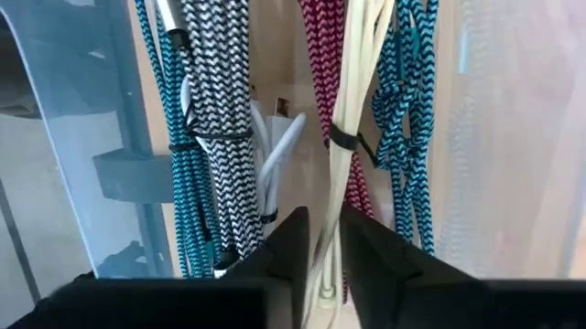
What depth would a depth sensor at the camera report for the surface at (71, 117) (inches)? Just the number.
5.9
What depth would a depth sensor at the camera report for the surface at (148, 88) (inches)? Just the number.
5.8
What depth would a depth sensor at the camera report for the surface at (130, 207) (inches)? Just the number.
6.5
What depth would a depth sensor at the camera report for the surface at (419, 254) (inches)? Just the number.
2.6
What depth would a depth sensor at the camera report for the surface at (347, 68) (inches)? Just the number.
3.4
What depth would a depth sensor at the camera report for the surface at (283, 93) (inches)? Just the number.
5.1
